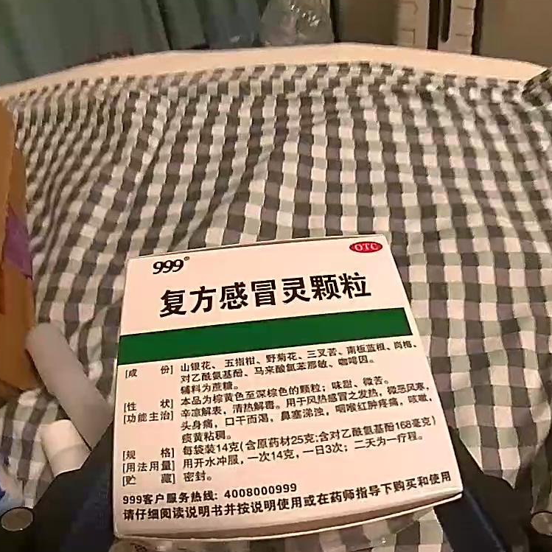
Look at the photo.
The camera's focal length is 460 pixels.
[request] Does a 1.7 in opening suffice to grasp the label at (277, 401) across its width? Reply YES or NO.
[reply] NO.
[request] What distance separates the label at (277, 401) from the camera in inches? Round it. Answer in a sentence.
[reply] Measured from the camera, the label at (277, 401) is 4 in away.
